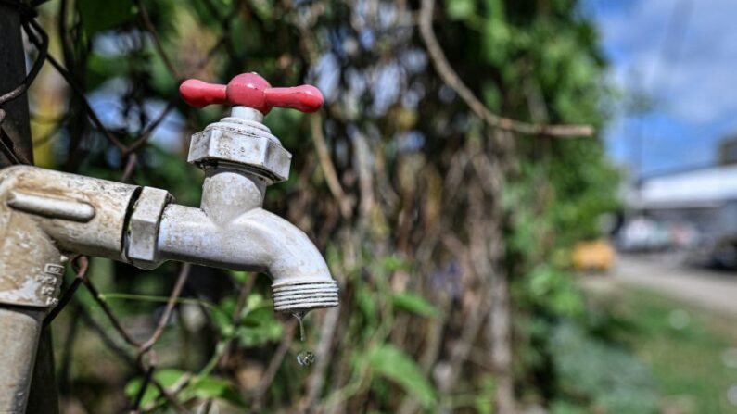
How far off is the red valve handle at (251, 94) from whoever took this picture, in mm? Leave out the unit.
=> 347
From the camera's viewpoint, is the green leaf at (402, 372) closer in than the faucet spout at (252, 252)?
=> No.
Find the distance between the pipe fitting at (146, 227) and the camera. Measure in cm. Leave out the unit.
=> 32.9
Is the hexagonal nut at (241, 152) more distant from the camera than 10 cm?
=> Yes.
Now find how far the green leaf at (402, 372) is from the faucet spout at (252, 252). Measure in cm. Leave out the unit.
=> 39.3
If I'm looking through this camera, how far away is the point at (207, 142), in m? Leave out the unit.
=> 0.340
